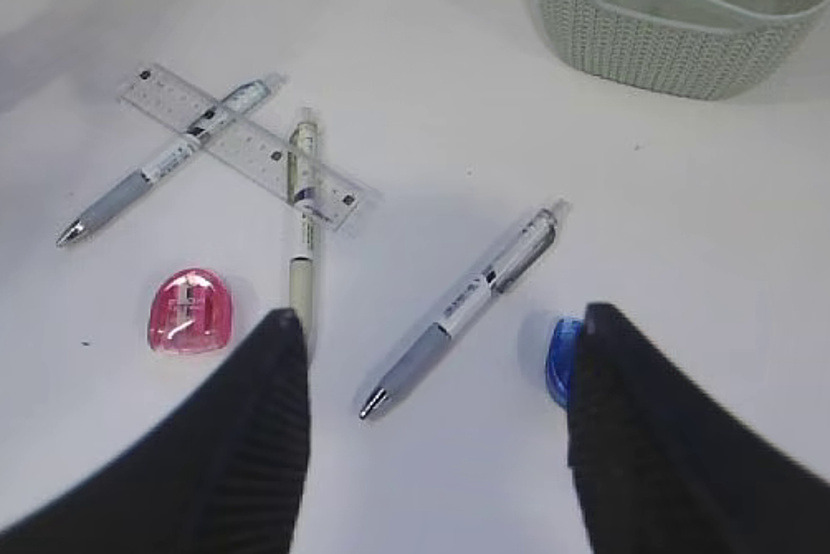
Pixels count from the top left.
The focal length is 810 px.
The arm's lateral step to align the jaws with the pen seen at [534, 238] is 5.7 cm to the right.
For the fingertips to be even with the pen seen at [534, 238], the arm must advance 26.1 cm.
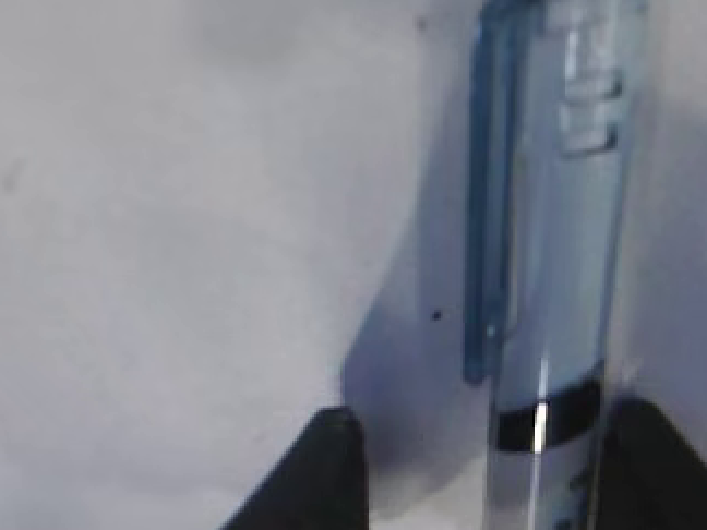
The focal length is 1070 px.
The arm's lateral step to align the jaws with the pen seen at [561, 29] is 0.8 cm to the right.
